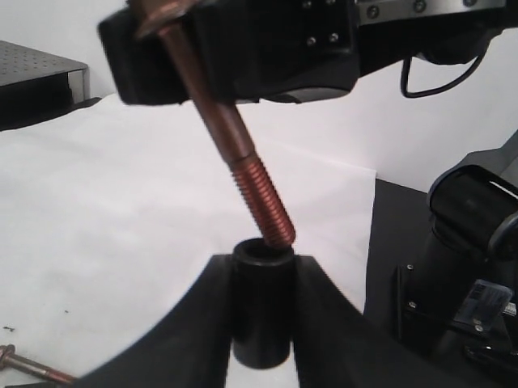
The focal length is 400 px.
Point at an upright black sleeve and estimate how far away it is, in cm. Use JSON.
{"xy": [262, 307], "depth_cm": 10.5}
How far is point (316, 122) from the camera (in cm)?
73.4
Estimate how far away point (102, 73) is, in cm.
82.3
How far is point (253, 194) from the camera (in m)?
0.102
